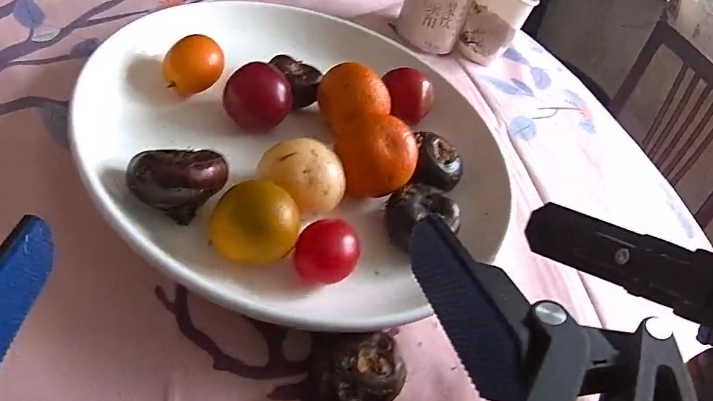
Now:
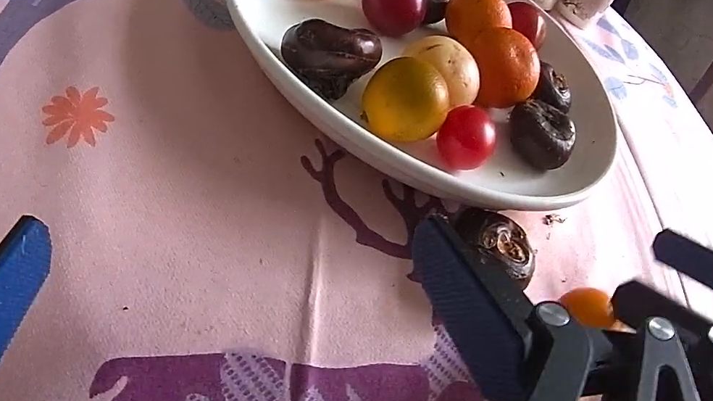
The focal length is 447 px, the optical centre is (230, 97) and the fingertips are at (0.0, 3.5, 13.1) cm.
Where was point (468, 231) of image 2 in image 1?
[326, 352]
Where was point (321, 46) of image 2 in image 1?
[158, 182]
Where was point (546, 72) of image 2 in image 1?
[429, 147]
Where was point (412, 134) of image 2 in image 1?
[261, 260]
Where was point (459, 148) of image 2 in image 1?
[313, 268]
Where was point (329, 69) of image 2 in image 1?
[169, 203]
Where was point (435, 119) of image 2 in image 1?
[285, 243]
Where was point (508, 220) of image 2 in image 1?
[372, 333]
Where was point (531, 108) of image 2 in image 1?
[407, 199]
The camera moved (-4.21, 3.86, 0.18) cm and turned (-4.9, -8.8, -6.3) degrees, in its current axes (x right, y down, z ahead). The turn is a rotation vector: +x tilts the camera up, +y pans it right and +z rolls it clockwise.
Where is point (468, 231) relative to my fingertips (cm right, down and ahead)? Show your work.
Match in image 1: (326, 352)
Lens distortion: too large to triangulate
Estimated depth ≈ 14.9 cm
Right of the camera ≈ 9.2 cm
Down from the camera ≈ 5.2 cm
From the fingertips = (right, down, depth) - fingertips = (9.2, 5.2, 14.9) - (0.0, 3.5, 13.1) = (9.2, 1.7, 1.8) cm
Between the fingers? no
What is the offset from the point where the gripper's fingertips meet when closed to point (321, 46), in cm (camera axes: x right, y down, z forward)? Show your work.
Match in image 1: (158, 182)
Lens distortion: small
Without the rotation = (158, 182) rotated by (4.9, 8.8, 6.3) degrees = (221, 138)
Shift in x = 221 - 321 = -100 px
Pixels from centre = 221 - 230 = -9 px
Depth = (focal length × move right - pixels from centre × move ahead) / shift = (447 × (-4.21) - (-9) × 0.18) / (-100) = (-1881.87 - (-1.62)) / (-100) = -1880.25 / (-100) = 18.8 cm
Right of the camera = (x - centre x) × depth / focal length = (321 - 230) × 18.8 / 447 = 3.8 cm
Down from the camera = (y - centre y) × depth / focal length = (46 - 97) × 18.8 / 447 = -2.1 cm
From the fingertips = (right, down, depth) - fingertips = (3.8, -2.1, 18.8) - (0.0, 3.5, 13.1) = (3.8, -5.6, 5.7) cm
Between the fingers? no
